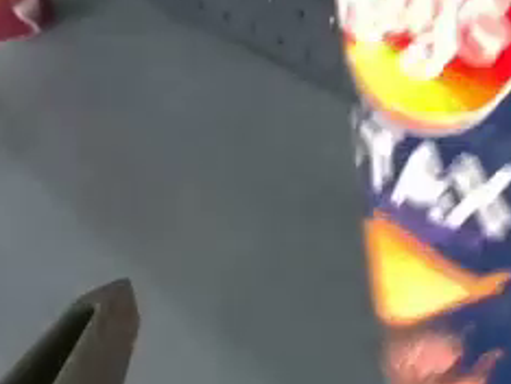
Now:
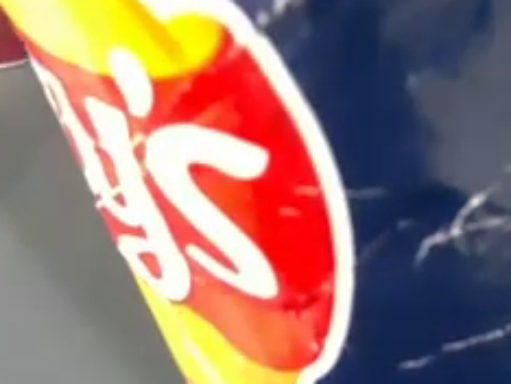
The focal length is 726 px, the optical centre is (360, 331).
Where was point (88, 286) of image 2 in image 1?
[104, 219]
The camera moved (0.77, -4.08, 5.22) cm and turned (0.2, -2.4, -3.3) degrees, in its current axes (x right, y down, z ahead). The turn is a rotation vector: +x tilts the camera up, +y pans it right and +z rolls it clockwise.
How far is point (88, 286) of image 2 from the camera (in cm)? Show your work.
In image 1: (104, 219)
Lens distortion: small
Corrected for the turn = (104, 219) rotated by (-0.2, 2.4, 3.3) degrees = (144, 210)
Disparity in y = 210 - 286 = -76 px
Pixels from centre = 210 - 331 = -121 px
Depth = (focal length × move down - pixels from centre × move ahead) / disparity = (726 × (-4.08) - (-121) × 5.22) / (-76) = (-2962.08 - (-631.62)) / (-76) = -2330.46 / (-76) = 30.7 cm
